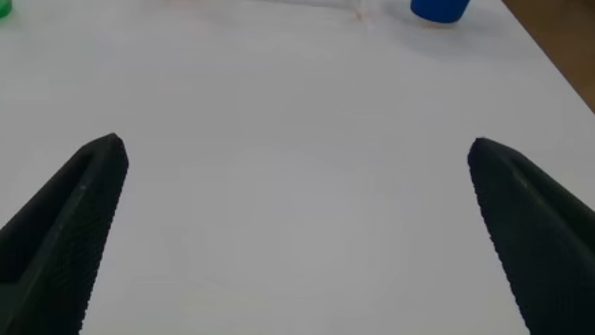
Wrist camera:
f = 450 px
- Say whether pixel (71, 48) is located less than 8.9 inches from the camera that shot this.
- No.
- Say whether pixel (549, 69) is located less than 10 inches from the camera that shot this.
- No.
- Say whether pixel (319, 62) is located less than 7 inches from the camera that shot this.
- No.
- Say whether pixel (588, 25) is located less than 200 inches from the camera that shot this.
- Yes.
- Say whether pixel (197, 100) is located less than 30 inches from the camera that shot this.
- Yes.
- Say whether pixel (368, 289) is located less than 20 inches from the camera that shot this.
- Yes.
